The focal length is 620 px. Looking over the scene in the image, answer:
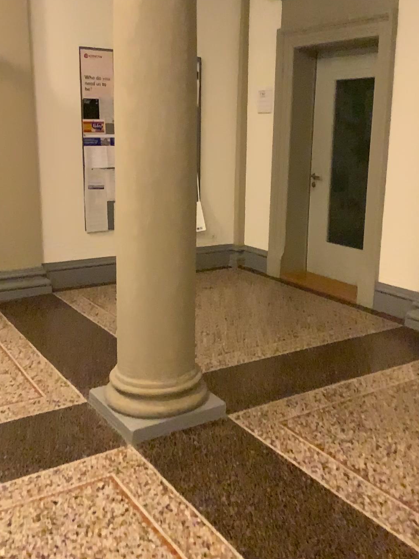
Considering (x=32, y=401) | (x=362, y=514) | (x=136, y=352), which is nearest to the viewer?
(x=362, y=514)

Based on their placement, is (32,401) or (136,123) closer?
(136,123)

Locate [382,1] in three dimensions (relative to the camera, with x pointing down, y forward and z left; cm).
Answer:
(-214, 460, -133)

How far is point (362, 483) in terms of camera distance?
102 inches

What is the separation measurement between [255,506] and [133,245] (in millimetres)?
1241

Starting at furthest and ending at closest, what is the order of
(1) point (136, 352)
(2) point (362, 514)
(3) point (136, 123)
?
(1) point (136, 352)
(3) point (136, 123)
(2) point (362, 514)

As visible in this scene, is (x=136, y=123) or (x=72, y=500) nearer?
(x=72, y=500)

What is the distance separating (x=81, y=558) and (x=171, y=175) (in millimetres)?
1595

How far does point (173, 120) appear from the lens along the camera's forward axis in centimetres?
279

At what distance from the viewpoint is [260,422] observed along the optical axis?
310 cm

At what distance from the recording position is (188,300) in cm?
314

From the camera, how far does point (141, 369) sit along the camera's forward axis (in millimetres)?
3029

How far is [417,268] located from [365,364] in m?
1.17

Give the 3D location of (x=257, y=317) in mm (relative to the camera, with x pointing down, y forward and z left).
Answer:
(287, 4676, -367)

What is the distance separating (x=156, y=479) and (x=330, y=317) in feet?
8.22

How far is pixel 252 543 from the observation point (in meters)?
2.23

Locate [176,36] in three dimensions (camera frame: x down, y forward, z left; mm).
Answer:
(-1094, 2721, 148)

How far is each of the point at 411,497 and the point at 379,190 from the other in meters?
2.84

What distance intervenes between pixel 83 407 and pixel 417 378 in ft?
6.25

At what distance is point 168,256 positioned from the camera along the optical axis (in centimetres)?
294

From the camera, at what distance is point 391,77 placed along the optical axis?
15.0ft

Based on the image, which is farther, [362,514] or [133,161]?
[133,161]

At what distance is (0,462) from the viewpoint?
272 centimetres
